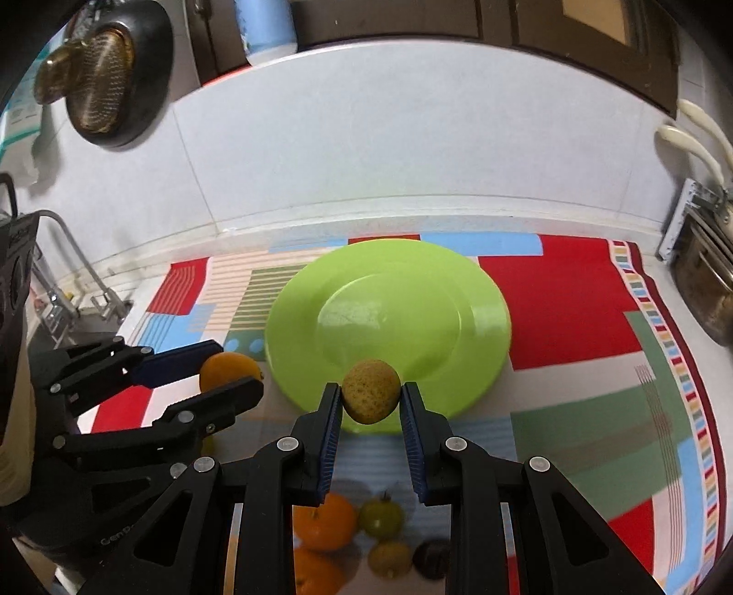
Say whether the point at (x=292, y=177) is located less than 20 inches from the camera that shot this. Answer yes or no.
yes
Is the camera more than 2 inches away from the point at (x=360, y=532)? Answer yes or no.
yes
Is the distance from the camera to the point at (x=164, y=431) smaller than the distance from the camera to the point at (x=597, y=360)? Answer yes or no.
yes
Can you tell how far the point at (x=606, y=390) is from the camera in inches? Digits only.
7.0
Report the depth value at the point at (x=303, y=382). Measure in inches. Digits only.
8.2
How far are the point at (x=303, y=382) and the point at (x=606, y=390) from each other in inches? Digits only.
10.3
